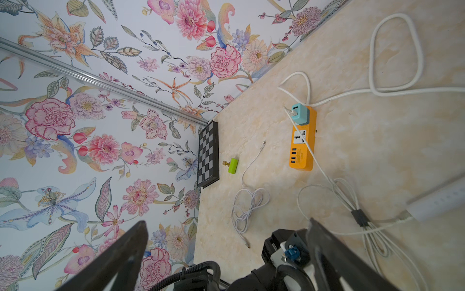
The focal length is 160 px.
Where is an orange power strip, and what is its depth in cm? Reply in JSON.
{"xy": [301, 159], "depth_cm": 40.9}
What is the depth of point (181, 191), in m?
0.880
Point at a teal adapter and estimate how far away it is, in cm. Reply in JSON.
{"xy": [301, 118], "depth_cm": 40.1}
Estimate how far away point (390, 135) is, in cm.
30.8
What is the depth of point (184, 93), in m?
0.858
